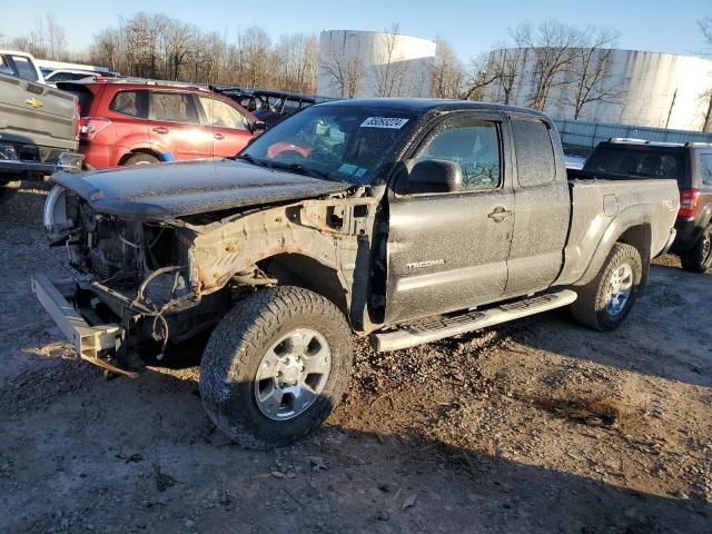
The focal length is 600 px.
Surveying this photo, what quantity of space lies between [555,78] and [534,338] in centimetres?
4794

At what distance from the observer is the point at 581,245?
5109 mm

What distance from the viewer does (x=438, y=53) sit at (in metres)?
52.2

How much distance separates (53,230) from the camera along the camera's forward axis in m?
3.96

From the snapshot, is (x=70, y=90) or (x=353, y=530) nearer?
(x=353, y=530)

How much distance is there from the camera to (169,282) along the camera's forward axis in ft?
10.6

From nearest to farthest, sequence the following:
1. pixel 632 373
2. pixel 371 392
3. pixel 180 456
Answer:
pixel 180 456
pixel 371 392
pixel 632 373

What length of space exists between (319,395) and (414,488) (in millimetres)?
767

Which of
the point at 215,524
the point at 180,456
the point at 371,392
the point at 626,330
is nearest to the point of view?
the point at 215,524

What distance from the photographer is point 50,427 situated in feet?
11.3

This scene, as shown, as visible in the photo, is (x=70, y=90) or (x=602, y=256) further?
(x=70, y=90)

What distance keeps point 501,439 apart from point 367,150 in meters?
2.05

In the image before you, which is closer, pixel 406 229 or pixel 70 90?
pixel 406 229

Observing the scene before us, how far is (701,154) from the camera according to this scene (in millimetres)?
8086

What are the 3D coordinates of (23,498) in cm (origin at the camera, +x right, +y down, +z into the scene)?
(-159, 111, 285)

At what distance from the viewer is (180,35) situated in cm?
5475

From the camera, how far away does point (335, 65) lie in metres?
52.2

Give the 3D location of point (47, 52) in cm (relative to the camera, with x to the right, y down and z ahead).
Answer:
(-3789, -2628, 7312)

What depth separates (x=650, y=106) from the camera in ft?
162

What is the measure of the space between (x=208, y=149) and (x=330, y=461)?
714 cm

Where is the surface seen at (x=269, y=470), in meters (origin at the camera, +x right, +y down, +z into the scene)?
(-0.47, 1.10, 3.23)

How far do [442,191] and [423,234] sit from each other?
30cm

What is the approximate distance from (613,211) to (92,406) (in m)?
4.49
